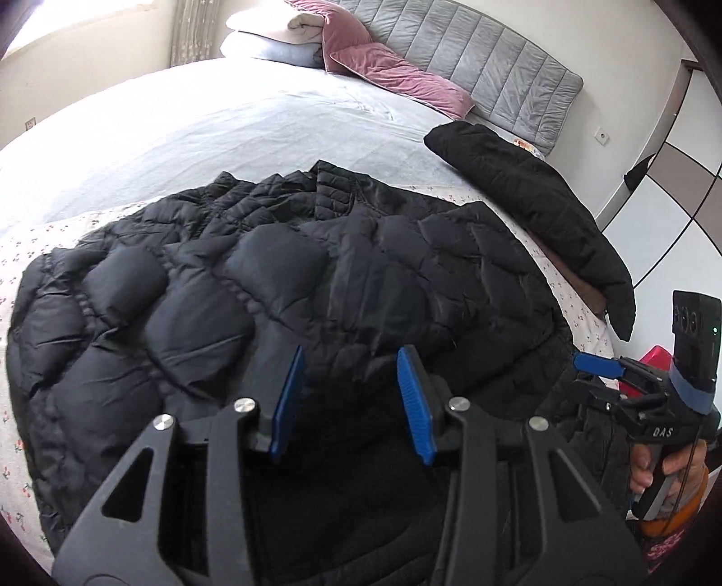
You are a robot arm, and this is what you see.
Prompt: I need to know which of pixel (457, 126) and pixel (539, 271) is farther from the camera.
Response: pixel (457, 126)

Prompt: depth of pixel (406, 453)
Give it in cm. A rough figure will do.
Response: 15

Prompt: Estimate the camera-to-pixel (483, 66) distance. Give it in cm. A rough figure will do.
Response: 103

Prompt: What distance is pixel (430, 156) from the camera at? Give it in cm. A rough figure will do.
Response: 56

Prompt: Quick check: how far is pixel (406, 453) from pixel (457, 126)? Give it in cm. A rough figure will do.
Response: 64

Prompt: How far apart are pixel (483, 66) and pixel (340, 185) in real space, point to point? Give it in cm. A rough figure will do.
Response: 150

